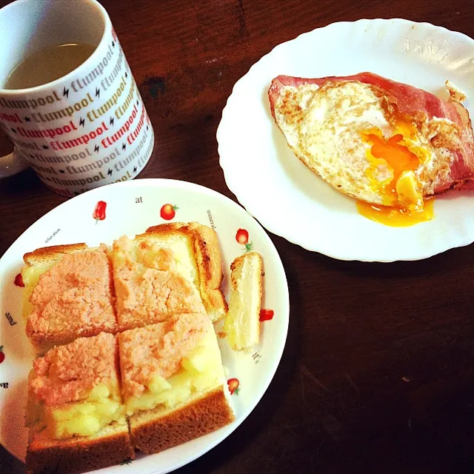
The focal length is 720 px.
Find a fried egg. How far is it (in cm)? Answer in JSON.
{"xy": [363, 147], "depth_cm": 48.2}
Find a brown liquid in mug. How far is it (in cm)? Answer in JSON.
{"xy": [48, 65], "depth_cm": 43.4}
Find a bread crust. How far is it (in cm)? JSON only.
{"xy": [180, 422], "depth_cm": 38.4}
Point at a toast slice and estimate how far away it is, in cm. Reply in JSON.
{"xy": [173, 381], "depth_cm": 38.4}
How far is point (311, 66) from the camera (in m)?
0.516
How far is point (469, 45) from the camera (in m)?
0.491
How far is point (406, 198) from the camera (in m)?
0.454
